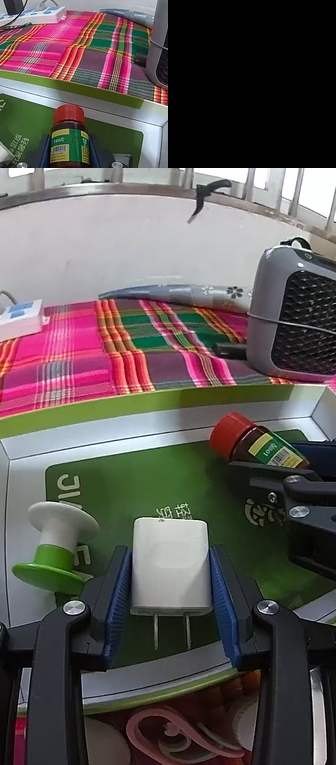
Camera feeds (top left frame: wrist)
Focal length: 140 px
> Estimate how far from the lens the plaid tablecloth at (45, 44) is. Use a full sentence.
The camera is separated from the plaid tablecloth at (45, 44) by 0.249 m.
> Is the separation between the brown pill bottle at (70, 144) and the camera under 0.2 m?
yes
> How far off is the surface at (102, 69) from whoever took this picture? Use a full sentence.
Seen from the camera, the surface at (102, 69) lies at a depth of 0.201 m.
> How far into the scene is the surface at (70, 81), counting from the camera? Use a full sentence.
Measured from the camera, the surface at (70, 81) is 0.189 m away.
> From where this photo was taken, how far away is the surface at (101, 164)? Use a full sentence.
Measured from the camera, the surface at (101, 164) is 0.076 m away.
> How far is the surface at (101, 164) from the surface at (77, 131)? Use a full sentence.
distance from the surface at (101, 164) to the surface at (77, 131) is roughly 0.032 m
